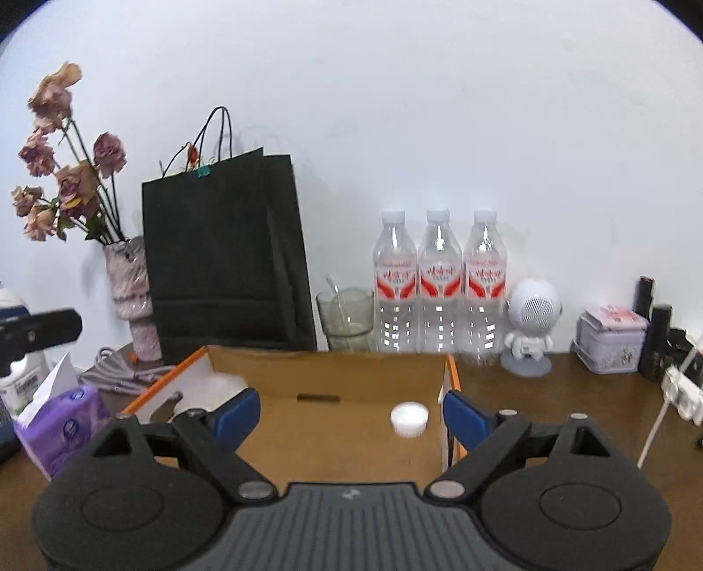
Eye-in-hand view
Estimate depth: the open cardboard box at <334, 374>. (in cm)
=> 39.1
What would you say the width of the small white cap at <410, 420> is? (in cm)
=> 4.2
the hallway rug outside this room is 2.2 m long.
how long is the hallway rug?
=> the hallway rug is 2.2 m long.
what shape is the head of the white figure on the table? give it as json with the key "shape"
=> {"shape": "round"}
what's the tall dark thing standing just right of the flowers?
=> a black paper bag
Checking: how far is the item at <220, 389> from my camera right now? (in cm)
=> 37.9
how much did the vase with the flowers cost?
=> can't tell from the photo
